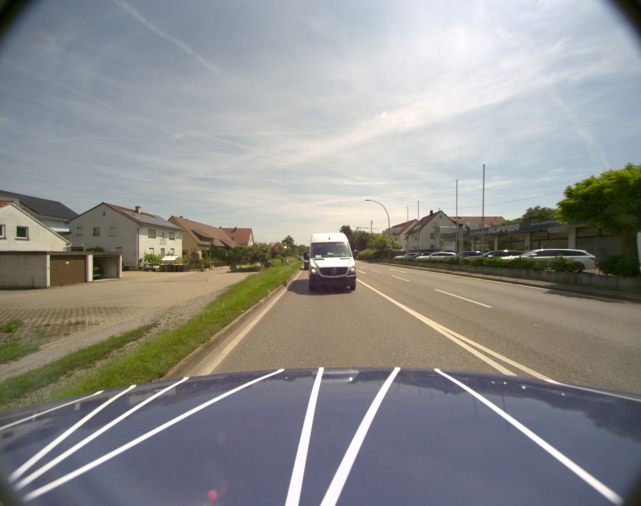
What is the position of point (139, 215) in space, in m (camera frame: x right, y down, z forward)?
(-27.40, -5.96, 33.83)

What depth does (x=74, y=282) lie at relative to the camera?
1721 cm

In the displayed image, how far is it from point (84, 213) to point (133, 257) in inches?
334

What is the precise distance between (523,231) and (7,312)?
119 feet

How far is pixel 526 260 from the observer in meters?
11.4

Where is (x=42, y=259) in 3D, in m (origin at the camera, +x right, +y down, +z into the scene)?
(-19.07, 0.23, 15.39)

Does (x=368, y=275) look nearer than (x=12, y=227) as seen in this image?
Yes

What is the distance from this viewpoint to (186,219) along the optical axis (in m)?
51.5

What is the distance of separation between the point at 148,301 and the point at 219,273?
18.4 meters

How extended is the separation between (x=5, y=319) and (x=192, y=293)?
20.3ft

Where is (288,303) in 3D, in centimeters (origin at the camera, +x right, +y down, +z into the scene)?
(-115, 163, 774)

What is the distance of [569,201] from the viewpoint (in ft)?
29.3

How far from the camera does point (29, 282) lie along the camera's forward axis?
15.4 metres

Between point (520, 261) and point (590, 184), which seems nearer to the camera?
point (590, 184)

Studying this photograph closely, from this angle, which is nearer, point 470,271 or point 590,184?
point 590,184

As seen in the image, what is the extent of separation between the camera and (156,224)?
113 feet

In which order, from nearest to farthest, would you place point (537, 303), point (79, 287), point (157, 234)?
point (537, 303)
point (79, 287)
point (157, 234)

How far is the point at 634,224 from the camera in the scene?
25.0 ft

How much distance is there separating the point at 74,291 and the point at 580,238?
128ft

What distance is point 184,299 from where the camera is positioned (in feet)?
36.6

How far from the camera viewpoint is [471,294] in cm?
839

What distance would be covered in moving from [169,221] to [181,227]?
2697mm

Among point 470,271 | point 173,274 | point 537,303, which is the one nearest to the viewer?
point 537,303
